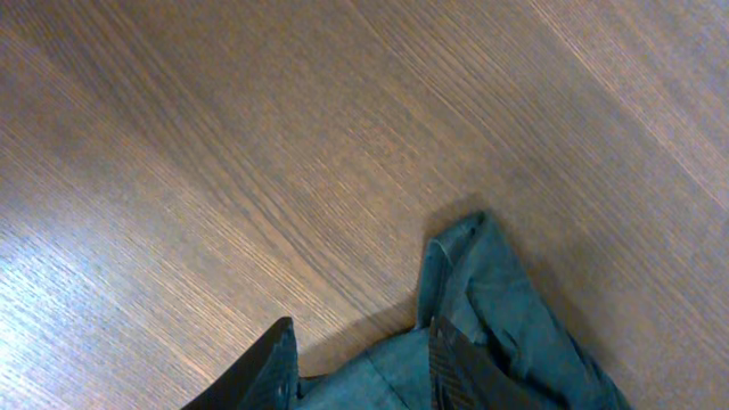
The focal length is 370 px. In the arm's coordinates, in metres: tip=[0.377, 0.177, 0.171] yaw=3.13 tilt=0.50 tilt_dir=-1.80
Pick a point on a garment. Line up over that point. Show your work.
Garment: at (476, 295)
Spot straight below the gripper: (335, 258)
Gap right in the picture ~ 0.098 m
Gap up in the picture ~ -0.024 m
Picture right, in the arm's axes = (cos(yaw), sin(yaw)) = (cos(3.13), sin(3.13)) = (-1.000, 0.012)
Picture up, in the arm's axes = (-sin(yaw), cos(yaw)) = (-0.012, -1.000)
Move = gap right * picture right + gap up * picture up = 0.098 * (-1.000, 0.012) + (-0.024) * (-0.012, -1.000) = (-0.098, 0.025) m
Goal = tip + move = (0.377, 0.177) + (-0.098, 0.025) = (0.279, 0.202) m
Distance to move = sqrt((-0.098)**2 + 0.025**2) = 0.101 m
Lined up before the move (within 0.02 m)? 0.101 >= 0.02, so no
